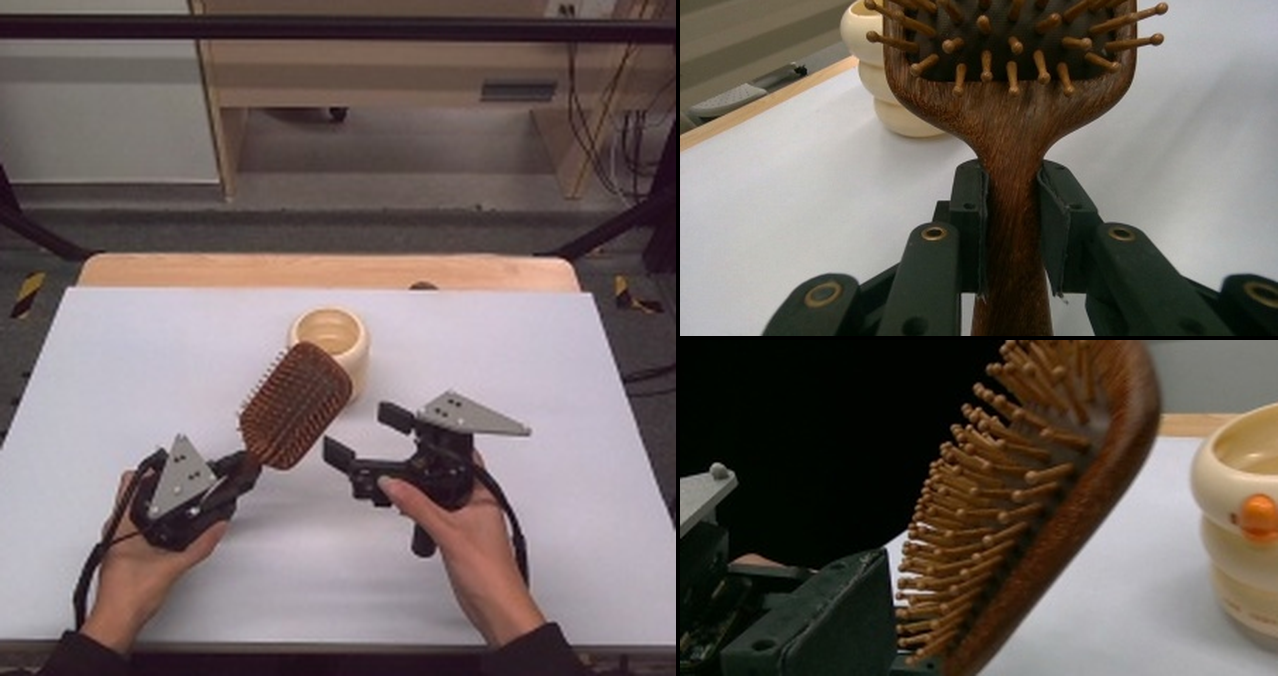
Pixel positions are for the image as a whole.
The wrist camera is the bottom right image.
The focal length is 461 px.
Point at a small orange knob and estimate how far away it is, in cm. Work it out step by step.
Pixel: (1260, 516)
Opposite edges: (1245, 536), (1277, 505)
Span in pixels = sqrt((1277 - 1245)**2 + (536 - 505)**2) = 45 px
True span ~ 1.9 cm
Distance = focal length * true span / span in pixels = 461 * 1.9 / 45 = 19.5 cm
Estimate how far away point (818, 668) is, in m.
0.07
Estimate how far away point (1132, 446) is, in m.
0.11
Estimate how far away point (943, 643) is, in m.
0.15
